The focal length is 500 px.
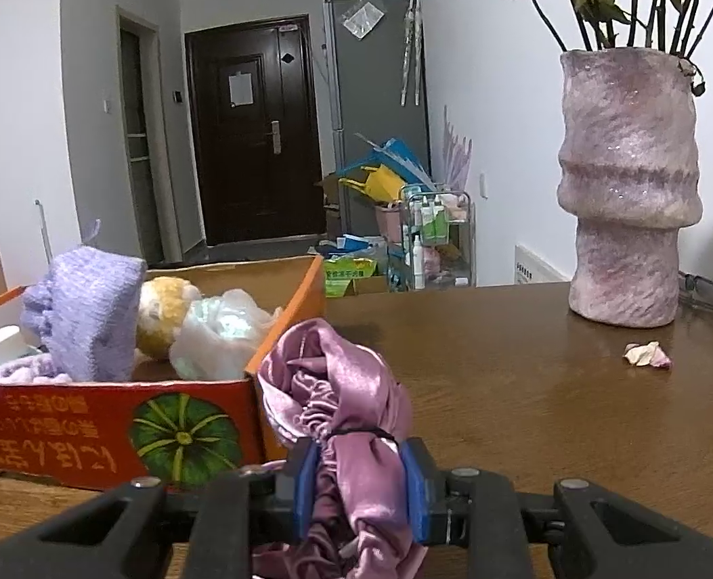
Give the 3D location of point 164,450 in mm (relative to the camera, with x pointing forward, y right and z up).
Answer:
(221, -93, -76)

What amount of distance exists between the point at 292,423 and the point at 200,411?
0.269 feet

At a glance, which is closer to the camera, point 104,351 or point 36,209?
point 104,351

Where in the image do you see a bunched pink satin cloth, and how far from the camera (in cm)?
[338, 391], 15.0 cm

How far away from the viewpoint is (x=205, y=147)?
4503 millimetres

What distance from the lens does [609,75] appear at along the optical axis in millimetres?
338

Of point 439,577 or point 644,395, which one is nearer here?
point 439,577

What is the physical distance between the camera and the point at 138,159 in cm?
349.1

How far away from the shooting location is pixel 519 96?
1247mm

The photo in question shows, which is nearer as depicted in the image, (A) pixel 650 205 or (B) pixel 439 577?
(B) pixel 439 577

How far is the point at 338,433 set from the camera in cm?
13.8

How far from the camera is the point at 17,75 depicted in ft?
7.175

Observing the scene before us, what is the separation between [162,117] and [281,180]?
4.340 ft

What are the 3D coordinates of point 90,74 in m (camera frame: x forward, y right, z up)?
(2.565, -1.607, 1.345)

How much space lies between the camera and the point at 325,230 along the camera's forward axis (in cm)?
481.6

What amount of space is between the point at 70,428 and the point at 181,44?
4.887 meters

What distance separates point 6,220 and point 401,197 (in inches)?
88.86

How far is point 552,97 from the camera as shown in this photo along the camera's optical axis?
103.0 cm
